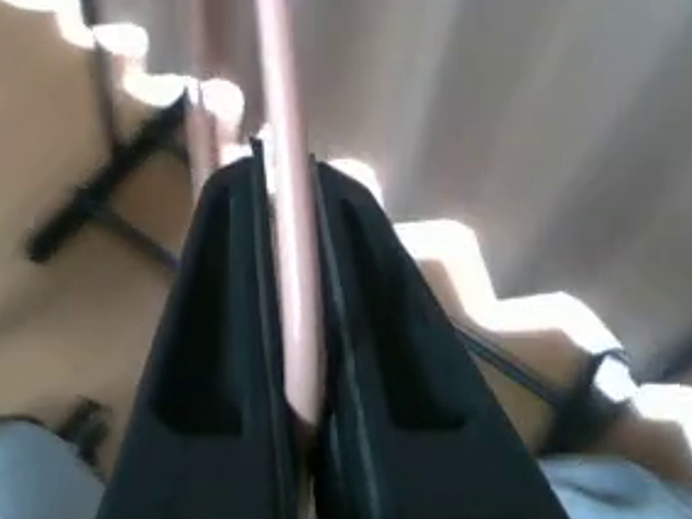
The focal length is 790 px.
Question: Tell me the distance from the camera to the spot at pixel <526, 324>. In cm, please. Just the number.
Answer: 111.8

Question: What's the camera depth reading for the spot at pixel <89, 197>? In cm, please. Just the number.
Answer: 112.2

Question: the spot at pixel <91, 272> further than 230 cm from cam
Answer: nope

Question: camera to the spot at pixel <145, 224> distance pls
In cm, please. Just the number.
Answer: 112.7

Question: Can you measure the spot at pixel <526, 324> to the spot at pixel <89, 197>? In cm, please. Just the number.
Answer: 63.3

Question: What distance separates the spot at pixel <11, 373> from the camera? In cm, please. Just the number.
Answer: 102.9

